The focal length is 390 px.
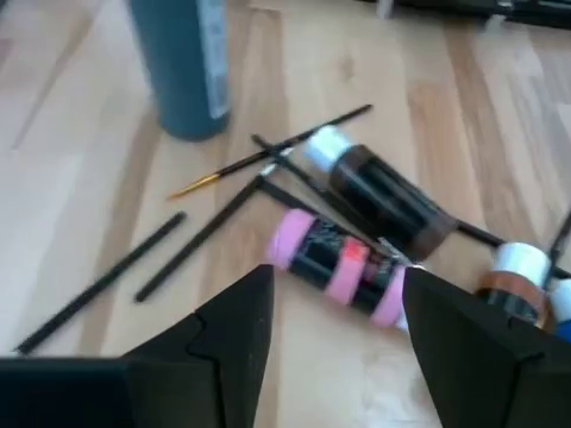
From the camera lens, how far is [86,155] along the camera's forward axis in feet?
0.824

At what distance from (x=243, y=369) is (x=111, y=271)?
0.538 ft

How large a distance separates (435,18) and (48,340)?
393mm

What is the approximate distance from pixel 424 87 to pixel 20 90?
11.72 inches

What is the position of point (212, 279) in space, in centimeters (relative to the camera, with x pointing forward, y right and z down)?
(21.8, -4.1, 3.7)

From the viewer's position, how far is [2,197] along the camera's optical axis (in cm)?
23.2

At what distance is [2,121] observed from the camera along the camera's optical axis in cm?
25.8

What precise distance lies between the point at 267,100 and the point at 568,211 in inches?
9.03

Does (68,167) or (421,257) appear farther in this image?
(68,167)

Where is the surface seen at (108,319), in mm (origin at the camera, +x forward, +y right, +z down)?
(203, -91, 55)

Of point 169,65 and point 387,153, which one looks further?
point 387,153

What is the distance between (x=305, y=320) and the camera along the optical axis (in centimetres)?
21.1

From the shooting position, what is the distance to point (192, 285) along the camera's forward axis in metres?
0.215

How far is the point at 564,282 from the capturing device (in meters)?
0.208

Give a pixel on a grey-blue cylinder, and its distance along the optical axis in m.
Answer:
(180, 60), 0.206 m

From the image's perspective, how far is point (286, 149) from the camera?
265 millimetres

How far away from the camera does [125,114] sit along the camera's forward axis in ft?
0.884

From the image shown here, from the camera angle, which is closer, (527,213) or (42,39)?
(527,213)
